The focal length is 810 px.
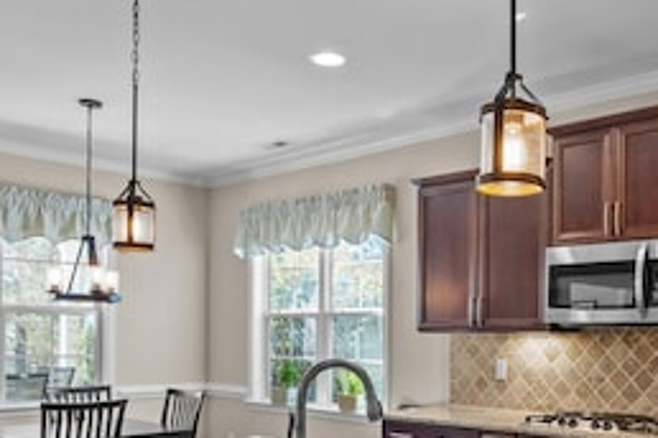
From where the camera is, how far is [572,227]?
4050mm

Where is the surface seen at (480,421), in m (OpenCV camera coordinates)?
(0.79, 1.05, 4.07)

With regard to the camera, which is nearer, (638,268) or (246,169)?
(638,268)

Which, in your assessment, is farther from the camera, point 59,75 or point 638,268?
point 59,75

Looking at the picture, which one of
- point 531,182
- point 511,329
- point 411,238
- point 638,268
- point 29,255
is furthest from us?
point 29,255

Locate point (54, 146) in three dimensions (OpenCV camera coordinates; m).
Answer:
(-1.94, -0.48, 6.48)

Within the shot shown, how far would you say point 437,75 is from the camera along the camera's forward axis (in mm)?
4447

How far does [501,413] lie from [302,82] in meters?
2.15

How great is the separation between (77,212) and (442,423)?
3.57 meters

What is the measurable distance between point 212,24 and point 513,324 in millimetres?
2097

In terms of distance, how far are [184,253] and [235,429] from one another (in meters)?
1.57

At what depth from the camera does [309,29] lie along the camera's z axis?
12.8ft

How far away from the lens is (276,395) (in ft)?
21.3

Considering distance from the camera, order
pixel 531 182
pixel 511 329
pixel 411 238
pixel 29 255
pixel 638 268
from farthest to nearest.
1. pixel 29 255
2. pixel 411 238
3. pixel 511 329
4. pixel 638 268
5. pixel 531 182

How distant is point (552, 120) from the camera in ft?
15.3

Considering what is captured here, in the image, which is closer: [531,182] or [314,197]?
[531,182]

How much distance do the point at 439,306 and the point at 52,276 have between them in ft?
10.6

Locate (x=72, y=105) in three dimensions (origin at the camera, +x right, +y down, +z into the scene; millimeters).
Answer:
(-1501, -648, 5401)

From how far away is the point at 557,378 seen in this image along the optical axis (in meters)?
4.39

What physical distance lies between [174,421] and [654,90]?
132 inches

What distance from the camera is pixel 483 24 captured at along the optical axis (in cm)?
371

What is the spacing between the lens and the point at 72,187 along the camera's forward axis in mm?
6684

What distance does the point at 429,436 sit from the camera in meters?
4.29
